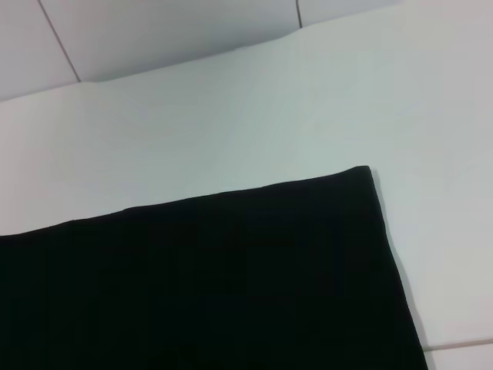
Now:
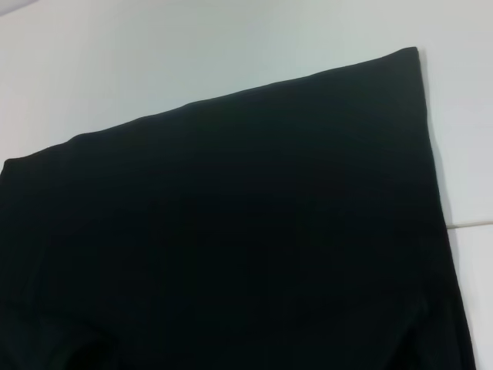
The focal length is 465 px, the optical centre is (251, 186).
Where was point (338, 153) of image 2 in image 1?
[293, 263]
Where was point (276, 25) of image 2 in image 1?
[226, 141]
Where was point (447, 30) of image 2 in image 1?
[397, 153]
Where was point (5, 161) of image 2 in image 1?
out of view
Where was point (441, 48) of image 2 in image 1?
[392, 168]
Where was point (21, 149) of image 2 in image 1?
out of view
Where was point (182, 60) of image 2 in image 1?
[124, 167]
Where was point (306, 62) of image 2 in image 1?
[257, 174]
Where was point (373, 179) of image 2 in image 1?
[333, 294]
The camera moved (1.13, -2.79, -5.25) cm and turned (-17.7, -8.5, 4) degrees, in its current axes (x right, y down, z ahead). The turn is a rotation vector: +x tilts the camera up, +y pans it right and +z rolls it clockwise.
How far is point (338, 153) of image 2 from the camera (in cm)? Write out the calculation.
In image 1: (293, 263)
Lens distortion: small
Corrected for the turn = (293, 263) rotated by (17.7, 8.5, -4) degrees = (365, 112)
Shift in y = 112 − 153 = -41 px
Pixels from centre = 112 − 186 = -74 px
Depth = (focal length × move down − pixels from centre × move ahead) / shift = (465 × (-2.79) − (-74) × (-5.25)) / (-41) = (-1297.35 − 388.5) / (-41) = -1685.85 / (-41) = 41.1 cm
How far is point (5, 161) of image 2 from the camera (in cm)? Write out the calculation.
In image 1: out of view, so can't triangulate
Depth by eye ≈ 64.7 cm
